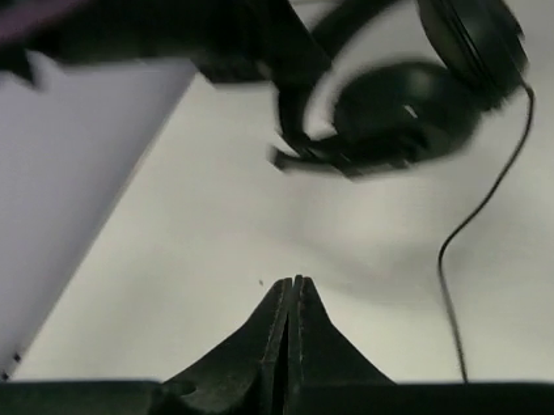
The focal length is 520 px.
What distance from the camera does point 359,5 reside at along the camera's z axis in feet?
1.277

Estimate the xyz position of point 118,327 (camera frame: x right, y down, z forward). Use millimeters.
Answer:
(-192, 147, 638)

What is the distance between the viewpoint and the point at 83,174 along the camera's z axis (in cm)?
81.0

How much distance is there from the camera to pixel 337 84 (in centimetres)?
63.0

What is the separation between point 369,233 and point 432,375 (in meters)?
0.149

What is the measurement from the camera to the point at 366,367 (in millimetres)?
82

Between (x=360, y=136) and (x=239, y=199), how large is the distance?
339 millimetres

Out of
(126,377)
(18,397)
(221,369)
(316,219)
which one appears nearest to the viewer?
(18,397)

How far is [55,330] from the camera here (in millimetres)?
710

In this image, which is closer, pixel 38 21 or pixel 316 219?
pixel 38 21

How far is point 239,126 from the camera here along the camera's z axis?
0.704 metres

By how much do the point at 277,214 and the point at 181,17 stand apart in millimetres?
292

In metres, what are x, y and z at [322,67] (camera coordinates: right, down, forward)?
(0.035, -0.106, 0.395)

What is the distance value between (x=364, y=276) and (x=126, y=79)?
1.754 ft

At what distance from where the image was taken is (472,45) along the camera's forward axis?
26.8 centimetres

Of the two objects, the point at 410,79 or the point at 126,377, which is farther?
the point at 126,377

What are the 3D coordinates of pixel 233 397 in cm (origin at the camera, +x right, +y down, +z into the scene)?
(-0.5, 2.4, 6.5)

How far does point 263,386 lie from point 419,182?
1.439ft

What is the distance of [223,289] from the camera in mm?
567

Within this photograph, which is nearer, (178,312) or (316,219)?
(316,219)

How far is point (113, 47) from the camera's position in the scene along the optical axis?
1.011ft

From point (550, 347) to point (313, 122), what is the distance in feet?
1.204

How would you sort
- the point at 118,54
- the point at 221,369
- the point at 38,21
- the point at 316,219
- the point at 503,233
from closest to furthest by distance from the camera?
the point at 221,369 < the point at 38,21 < the point at 118,54 < the point at 503,233 < the point at 316,219
